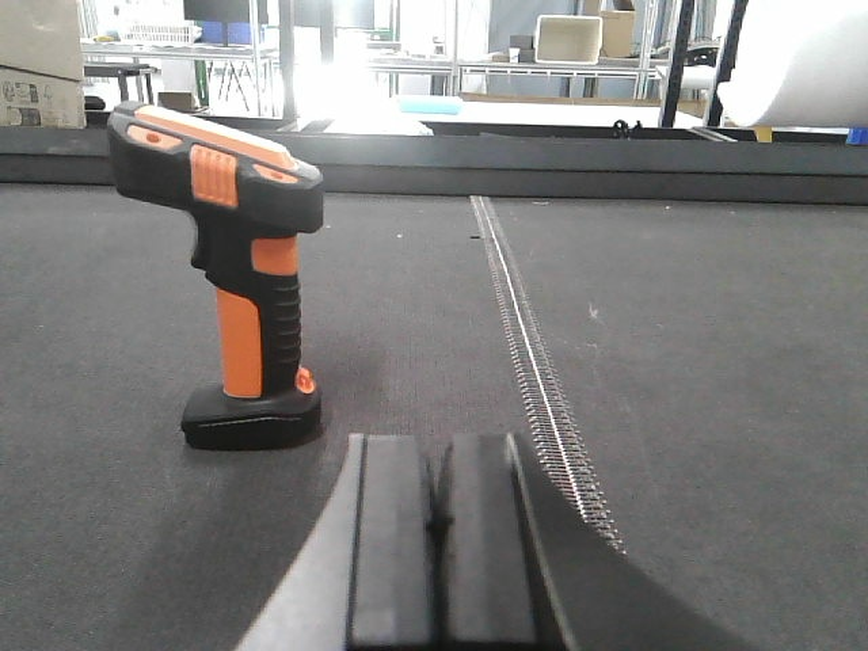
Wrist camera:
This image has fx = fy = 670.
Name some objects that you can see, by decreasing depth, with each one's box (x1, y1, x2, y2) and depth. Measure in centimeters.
- cardboard box: [0, 0, 83, 81]; 105.3 cm
- cardboard box: [0, 68, 85, 129]; 103.0 cm
- orange black cordless tool: [108, 102, 323, 449]; 33.1 cm

